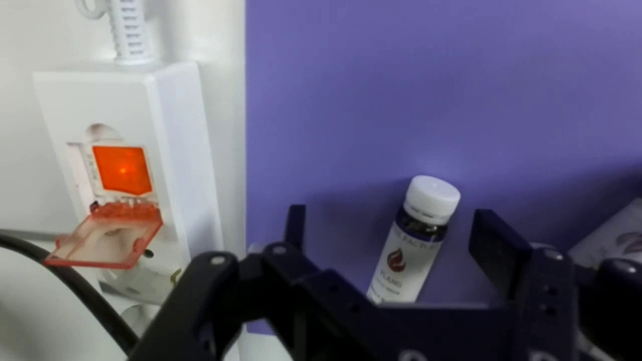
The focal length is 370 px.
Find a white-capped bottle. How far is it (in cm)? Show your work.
Pixel: (409, 245)
Edges: (389, 232), (437, 253)
Apparent size = √((437 − 389)² + (253 − 232)²) = 52 px
Physical size ≈ 2.4 cm
Depth = focal length × physical size / apparent size = 370 × 2.4 / 52 = 17.1 cm
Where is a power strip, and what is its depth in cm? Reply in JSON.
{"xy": [116, 102], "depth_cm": 13.3}
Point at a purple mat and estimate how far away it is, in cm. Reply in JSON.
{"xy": [427, 90], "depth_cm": 15.7}
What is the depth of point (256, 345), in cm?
24.2
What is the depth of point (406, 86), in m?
0.158
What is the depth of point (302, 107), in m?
0.167
